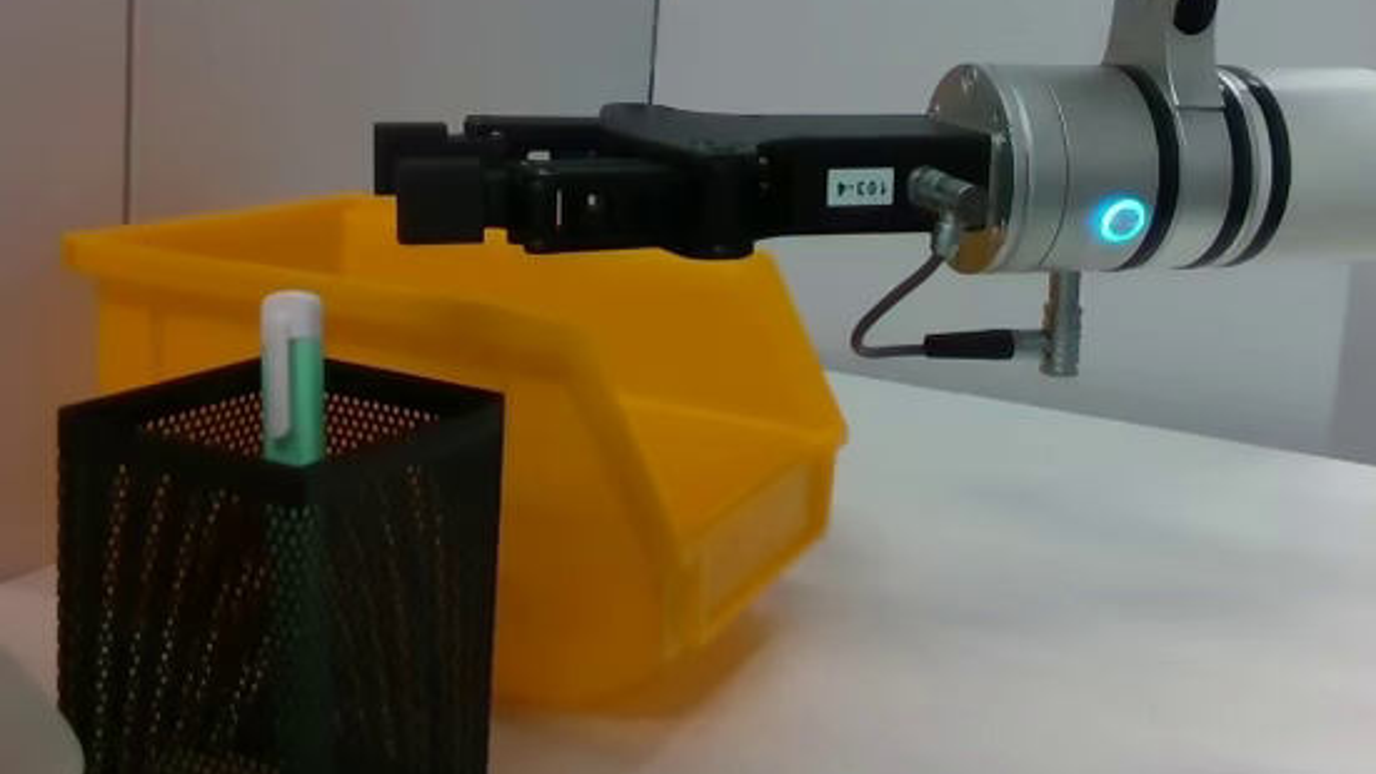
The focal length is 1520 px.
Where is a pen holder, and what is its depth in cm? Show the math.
Position in the image: (275, 622)
Endpoints: (61, 573), (495, 573)
Span in pixels = 495 - 61 = 434 px
Physical span ≈ 9.6 cm
Distance from the camera = focal length * physical span / span in pixels = 1520 * 9.6 / 434 = 33.6 cm
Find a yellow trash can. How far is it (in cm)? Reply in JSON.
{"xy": [675, 423], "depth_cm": 54.7}
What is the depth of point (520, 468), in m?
0.430
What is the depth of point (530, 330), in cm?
41.9
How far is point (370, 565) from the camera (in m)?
0.334
